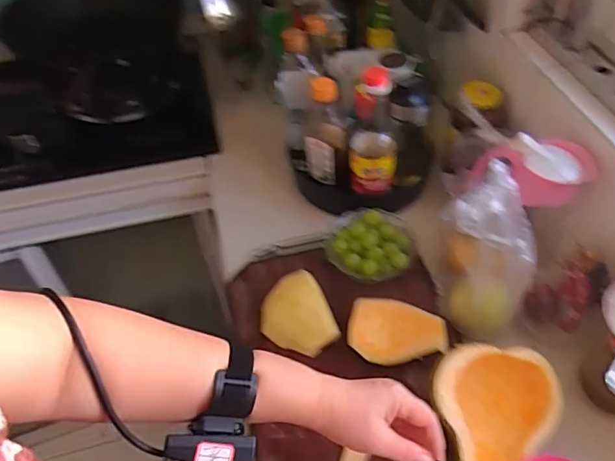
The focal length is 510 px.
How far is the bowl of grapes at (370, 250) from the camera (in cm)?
78.3
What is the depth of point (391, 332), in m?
0.66
